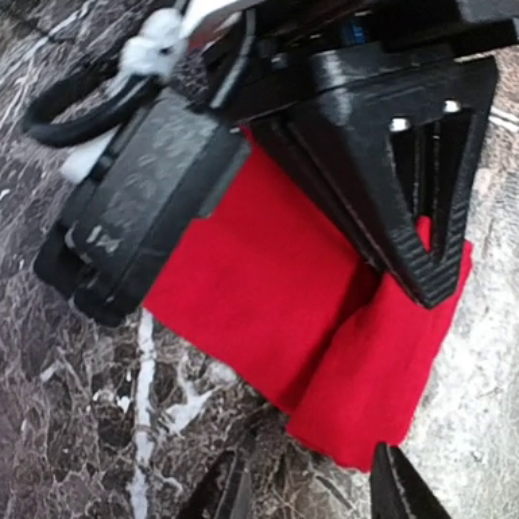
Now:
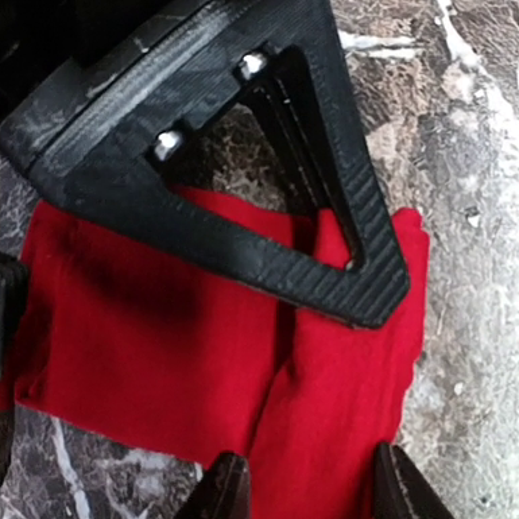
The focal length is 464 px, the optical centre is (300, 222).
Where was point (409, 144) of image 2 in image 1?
[497, 188]
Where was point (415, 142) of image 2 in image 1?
[501, 188]
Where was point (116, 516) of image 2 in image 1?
[177, 391]
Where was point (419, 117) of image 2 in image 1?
[508, 173]
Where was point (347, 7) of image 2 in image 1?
hidden
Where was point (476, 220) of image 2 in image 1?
out of view
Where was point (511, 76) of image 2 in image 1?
out of view
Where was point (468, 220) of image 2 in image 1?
out of view
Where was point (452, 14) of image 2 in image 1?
out of view
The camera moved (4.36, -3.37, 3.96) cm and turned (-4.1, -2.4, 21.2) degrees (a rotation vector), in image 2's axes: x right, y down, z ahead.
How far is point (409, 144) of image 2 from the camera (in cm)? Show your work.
Match in image 1: (497, 188)
Lens distortion: too large to triangulate
Depth by eye ≈ 13.5 cm
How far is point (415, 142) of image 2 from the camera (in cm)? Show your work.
Match in image 1: (501, 188)
Lens distortion: too large to triangulate
Depth by eye ≈ 13.5 cm
